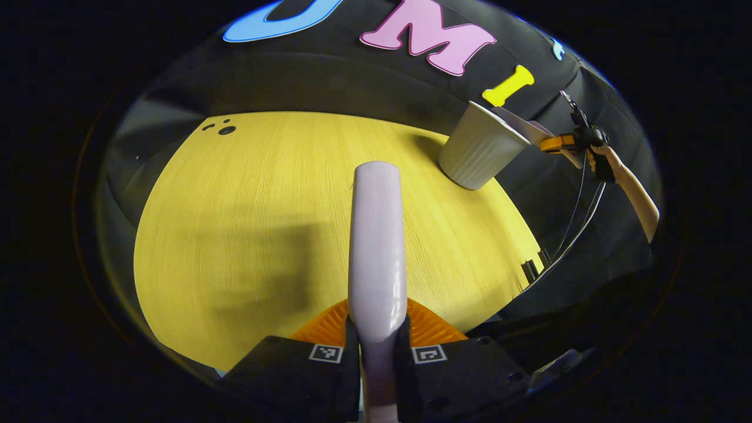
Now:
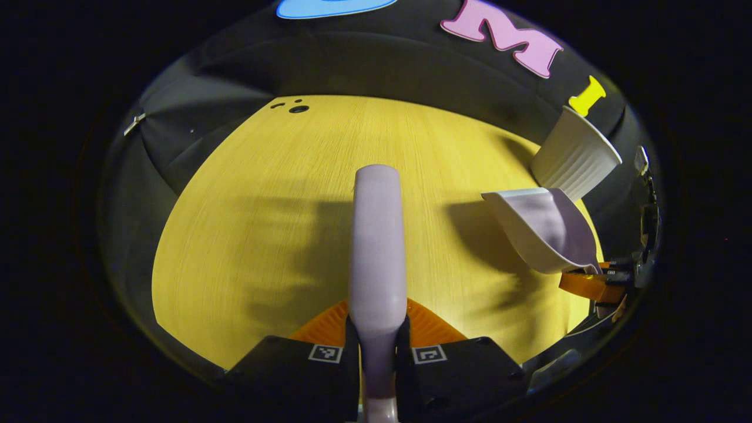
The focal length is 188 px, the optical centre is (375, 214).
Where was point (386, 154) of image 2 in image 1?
[301, 167]
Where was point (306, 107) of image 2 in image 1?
[234, 127]
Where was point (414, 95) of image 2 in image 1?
[329, 106]
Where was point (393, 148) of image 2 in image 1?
[306, 161]
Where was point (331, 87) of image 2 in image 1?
[255, 105]
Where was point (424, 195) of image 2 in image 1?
[333, 199]
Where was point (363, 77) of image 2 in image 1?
[283, 93]
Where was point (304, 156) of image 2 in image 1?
[234, 177]
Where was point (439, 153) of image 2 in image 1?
[347, 159]
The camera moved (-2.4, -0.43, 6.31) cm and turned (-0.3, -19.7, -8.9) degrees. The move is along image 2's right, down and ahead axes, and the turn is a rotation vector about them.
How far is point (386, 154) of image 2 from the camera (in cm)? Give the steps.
Same point in image 1: (301, 167)
Lens distortion: too large to triangulate
Depth by eye ~ 29.3 cm
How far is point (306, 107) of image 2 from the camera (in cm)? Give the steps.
Same point in image 1: (234, 127)
Lens distortion: too large to triangulate
Depth by eye ~ 38.8 cm
